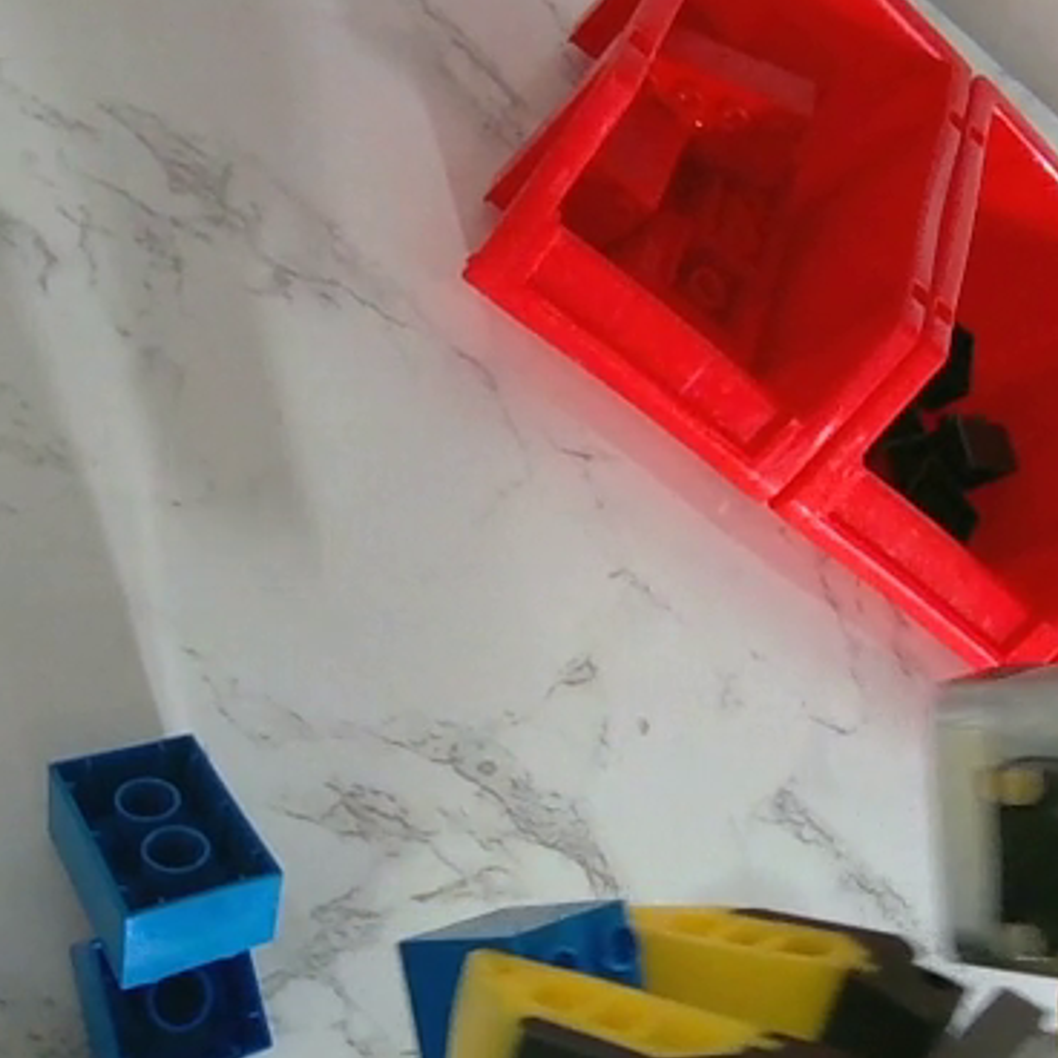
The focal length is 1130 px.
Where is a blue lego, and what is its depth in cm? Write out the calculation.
Position in the image: (176, 875)
Edges: (79, 890), (243, 814)
Size in pixels = √((243 - 79)² + (890 - 814)²) = 181 px
True size ≈ 3.5 cm
Distance = focal length · true size / size in pixels = 1130 · 3.5 / 181 = 21.9 cm
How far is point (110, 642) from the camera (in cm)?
26.2
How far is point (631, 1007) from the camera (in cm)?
17.8
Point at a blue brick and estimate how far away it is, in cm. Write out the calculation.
Position in the image: (162, 1033)
Edges: (88, 1026), (258, 984)
Size in pixels = √((258 - 88)² + (1026 - 984)²) = 175 px
True size ≈ 3.4 cm
Distance = focal length · true size / size in pixels = 1130 · 3.4 / 175 = 22.0 cm
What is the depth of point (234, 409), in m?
0.296
